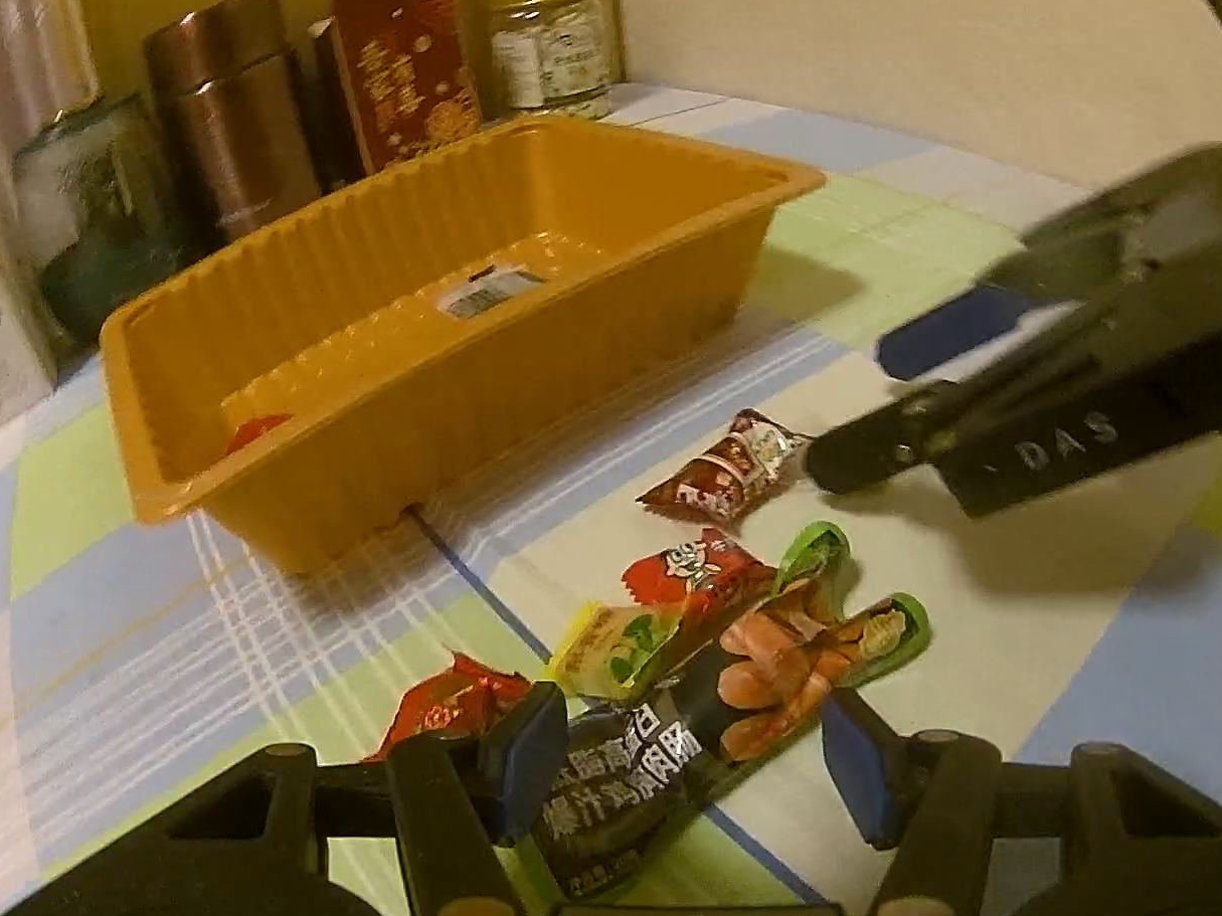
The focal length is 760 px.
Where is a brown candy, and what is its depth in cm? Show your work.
Pixel: (728, 478)
Opposite edges: (678, 520), (789, 428)
Size in pixels = sqrt((789 - 678)^2 + (520 - 428)^2) = 144 px
True size: about 4.5 cm
Distance = focal length * true size / size in pixels = 760 * 4.5 / 144 = 23.8 cm
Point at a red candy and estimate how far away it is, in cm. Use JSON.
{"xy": [447, 704], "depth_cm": 17.0}
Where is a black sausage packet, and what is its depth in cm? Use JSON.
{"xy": [658, 759], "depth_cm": 15.5}
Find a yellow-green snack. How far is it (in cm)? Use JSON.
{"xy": [607, 654], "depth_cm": 18.2}
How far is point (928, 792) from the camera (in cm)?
8.4
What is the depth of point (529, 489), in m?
0.249
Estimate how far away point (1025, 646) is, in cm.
18.8
